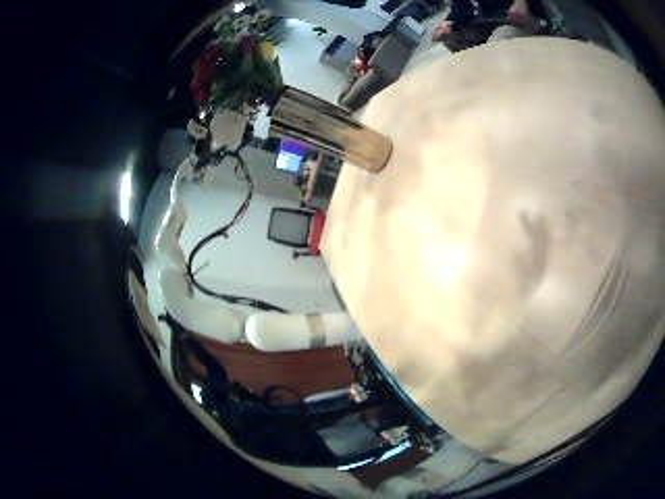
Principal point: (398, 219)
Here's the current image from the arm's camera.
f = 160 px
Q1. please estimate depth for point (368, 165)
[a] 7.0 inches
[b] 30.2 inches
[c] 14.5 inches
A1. c

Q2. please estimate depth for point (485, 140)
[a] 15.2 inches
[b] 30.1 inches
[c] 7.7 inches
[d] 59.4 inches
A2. c

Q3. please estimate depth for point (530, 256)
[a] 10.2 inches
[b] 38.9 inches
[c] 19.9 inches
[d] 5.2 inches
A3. d

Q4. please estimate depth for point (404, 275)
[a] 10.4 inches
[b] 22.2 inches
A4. a

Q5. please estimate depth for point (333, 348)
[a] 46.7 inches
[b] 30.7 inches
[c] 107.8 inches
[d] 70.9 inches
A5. a

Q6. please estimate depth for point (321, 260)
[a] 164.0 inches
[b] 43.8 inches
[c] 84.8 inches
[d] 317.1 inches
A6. c

